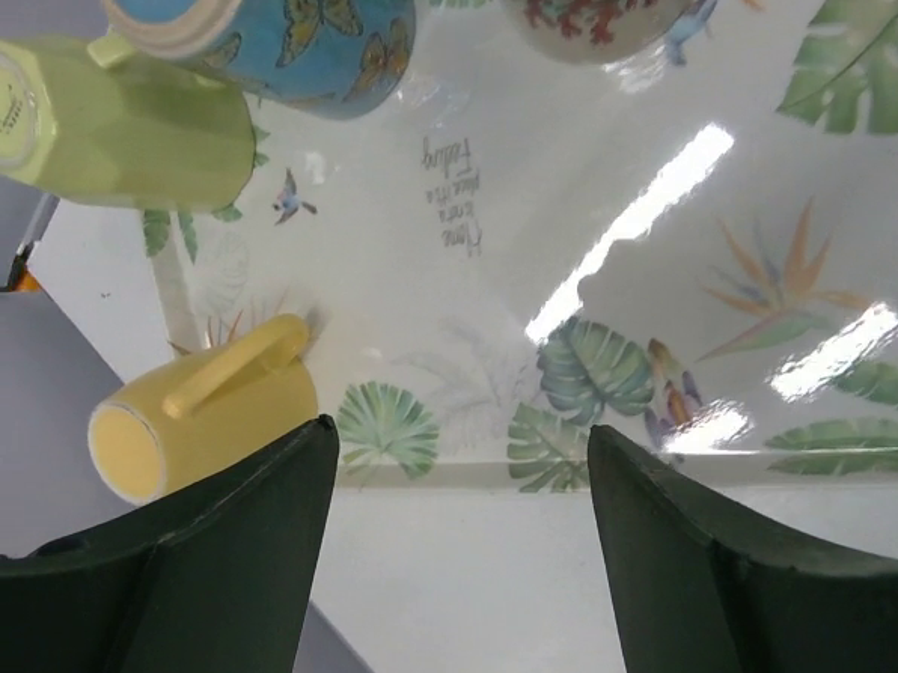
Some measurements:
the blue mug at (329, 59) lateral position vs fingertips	6.3 cm left.
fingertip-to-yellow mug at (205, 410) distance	20.1 cm.
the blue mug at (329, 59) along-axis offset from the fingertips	18.2 cm.
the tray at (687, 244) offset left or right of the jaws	10.0 cm right.
